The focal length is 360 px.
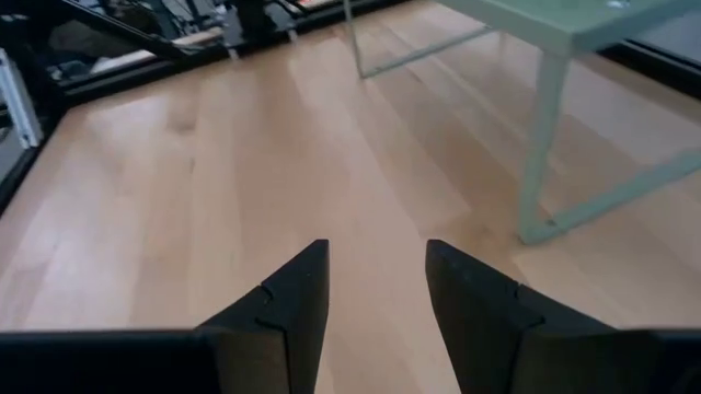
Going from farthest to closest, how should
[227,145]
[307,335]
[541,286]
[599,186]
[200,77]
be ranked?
[200,77], [227,145], [599,186], [541,286], [307,335]

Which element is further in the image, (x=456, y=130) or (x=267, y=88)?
(x=267, y=88)

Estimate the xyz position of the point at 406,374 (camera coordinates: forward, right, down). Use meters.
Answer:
(0.209, 0.034, 0.106)

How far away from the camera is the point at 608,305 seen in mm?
214

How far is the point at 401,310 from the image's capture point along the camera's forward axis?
0.779 ft

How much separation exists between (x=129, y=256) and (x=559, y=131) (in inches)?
16.16

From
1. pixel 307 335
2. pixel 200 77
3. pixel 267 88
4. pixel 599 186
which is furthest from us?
pixel 200 77

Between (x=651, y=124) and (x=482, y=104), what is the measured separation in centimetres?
14.6

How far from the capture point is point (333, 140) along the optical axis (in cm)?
38.6

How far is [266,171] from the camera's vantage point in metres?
0.371

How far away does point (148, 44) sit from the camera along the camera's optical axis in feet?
1.892

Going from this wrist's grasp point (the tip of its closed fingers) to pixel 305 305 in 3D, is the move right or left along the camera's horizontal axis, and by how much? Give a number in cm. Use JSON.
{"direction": "left", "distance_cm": 1.9}

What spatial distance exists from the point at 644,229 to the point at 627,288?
0.174 feet

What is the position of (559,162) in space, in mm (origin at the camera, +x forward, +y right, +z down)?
(301, 179, -28)

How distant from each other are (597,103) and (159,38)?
629 millimetres

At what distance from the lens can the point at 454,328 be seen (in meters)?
0.086

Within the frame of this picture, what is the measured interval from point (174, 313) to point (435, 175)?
24.1cm

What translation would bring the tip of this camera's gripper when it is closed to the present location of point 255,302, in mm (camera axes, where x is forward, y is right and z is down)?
(-43, -28, 1)

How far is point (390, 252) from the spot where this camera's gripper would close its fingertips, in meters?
0.166

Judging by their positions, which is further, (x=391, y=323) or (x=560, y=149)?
(x=560, y=149)

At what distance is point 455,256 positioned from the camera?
0.091 m

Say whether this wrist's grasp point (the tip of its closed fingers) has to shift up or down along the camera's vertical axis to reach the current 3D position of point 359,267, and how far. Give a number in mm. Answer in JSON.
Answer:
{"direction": "down", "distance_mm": 35}

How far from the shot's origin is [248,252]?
0.982ft

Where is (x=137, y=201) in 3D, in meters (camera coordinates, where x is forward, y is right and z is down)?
(0.378, -0.226, 0.007)

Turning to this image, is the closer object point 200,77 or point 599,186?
point 599,186

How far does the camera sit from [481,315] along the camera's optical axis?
0.238 feet

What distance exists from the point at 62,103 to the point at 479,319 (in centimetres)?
74.6
